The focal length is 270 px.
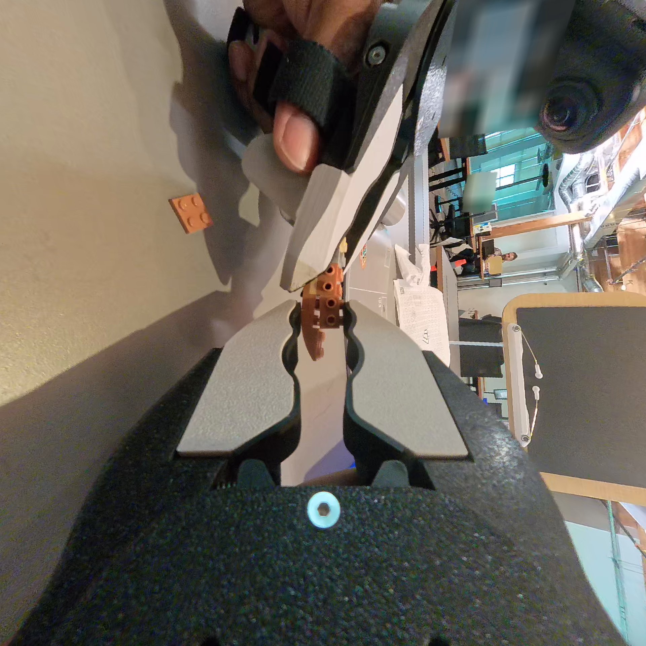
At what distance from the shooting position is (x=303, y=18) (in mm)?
109

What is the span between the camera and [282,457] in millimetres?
75

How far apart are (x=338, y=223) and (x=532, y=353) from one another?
0.538 m

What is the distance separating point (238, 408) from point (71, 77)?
0.136 metres

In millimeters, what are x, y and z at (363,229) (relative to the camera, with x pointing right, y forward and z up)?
(23, 151, 52)

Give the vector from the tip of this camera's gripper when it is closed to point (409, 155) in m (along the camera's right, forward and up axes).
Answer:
(0.052, 0.018, 0.090)

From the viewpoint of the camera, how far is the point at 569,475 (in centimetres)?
43.8

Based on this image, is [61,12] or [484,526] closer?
[484,526]

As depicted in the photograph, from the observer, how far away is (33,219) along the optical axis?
90 mm

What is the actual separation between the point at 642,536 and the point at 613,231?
5.228m

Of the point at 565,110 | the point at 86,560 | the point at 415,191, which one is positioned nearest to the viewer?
the point at 86,560

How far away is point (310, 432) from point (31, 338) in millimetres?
174

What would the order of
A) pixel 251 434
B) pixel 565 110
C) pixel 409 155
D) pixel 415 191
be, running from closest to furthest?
pixel 251 434
pixel 565 110
pixel 409 155
pixel 415 191

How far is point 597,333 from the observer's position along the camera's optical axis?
18.69 inches

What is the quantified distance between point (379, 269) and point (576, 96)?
0.754 ft

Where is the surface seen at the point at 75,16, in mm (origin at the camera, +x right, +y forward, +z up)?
(-93, 102, 115)

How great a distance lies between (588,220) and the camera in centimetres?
492.4

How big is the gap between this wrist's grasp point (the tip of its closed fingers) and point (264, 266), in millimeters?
60

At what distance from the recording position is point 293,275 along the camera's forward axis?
0.124 meters

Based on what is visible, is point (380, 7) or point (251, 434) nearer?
point (251, 434)

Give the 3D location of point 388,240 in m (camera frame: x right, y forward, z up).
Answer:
(0.086, 0.358, 0.109)

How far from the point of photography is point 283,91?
10.2 centimetres

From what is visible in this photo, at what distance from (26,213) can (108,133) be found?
0.047 meters

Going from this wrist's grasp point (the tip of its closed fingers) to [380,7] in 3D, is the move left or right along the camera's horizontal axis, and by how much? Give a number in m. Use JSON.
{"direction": "right", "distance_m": 0.020}

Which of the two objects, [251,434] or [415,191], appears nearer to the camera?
[251,434]

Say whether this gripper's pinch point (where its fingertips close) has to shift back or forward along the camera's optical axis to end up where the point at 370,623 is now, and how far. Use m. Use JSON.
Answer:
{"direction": "back", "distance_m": 0.106}

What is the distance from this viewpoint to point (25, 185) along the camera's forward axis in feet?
0.291
